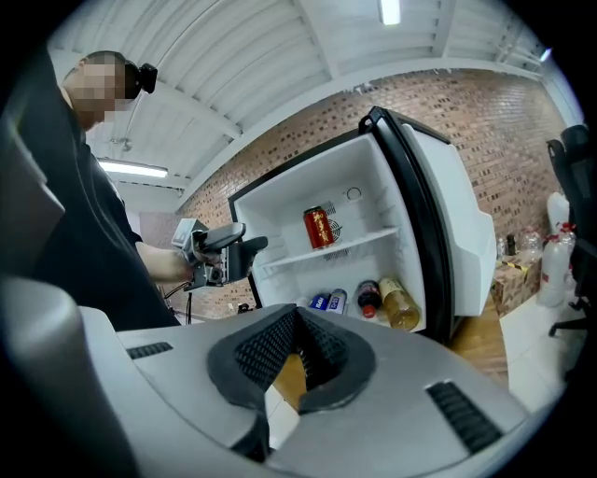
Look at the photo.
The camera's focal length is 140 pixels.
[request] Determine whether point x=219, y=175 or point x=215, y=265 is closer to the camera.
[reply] point x=215, y=265
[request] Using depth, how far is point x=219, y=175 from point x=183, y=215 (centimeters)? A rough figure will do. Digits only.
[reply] 142
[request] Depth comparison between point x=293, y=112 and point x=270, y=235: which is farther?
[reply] point x=293, y=112
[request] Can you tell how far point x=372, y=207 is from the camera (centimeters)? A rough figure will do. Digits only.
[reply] 44
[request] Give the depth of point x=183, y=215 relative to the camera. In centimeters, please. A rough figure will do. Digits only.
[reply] 247
